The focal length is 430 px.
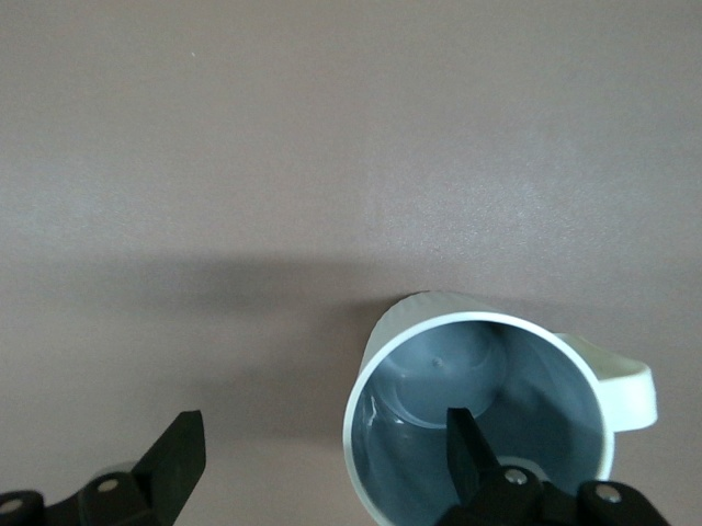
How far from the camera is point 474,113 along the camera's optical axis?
217mm

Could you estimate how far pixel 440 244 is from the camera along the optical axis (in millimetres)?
221

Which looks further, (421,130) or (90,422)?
(90,422)

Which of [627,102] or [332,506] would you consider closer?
[627,102]

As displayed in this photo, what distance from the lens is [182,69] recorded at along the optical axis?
0.742ft

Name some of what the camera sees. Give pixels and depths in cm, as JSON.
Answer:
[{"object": "cup", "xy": [483, 374], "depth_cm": 21.7}]

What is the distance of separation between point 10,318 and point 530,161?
299mm

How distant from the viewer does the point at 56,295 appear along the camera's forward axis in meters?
0.238

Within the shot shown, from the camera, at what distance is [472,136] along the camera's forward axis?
0.713 feet

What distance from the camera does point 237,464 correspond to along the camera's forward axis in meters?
0.235

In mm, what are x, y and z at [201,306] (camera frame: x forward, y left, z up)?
(232, 83, -23)

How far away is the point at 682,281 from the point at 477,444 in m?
0.166

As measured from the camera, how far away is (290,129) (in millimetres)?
224

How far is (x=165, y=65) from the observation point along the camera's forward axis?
0.744 ft

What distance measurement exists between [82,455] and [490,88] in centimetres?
30.3

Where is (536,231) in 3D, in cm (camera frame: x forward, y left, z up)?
(21.8, -9.4, 1.7)

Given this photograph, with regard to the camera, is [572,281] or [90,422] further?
[90,422]

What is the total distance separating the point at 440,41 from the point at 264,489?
10.17 inches
